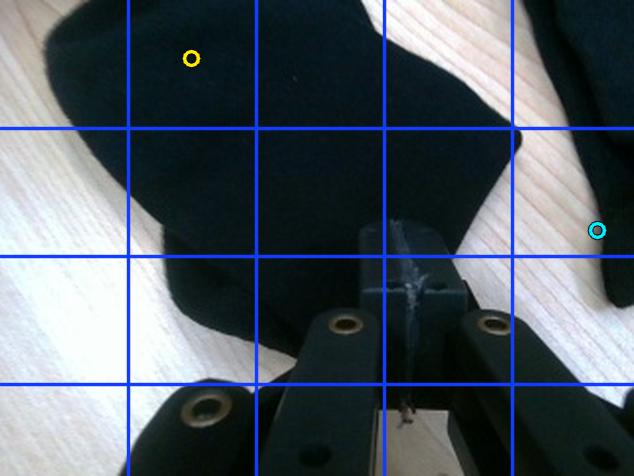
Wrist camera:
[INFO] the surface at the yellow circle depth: 5 inches
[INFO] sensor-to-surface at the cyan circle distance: 5 inches
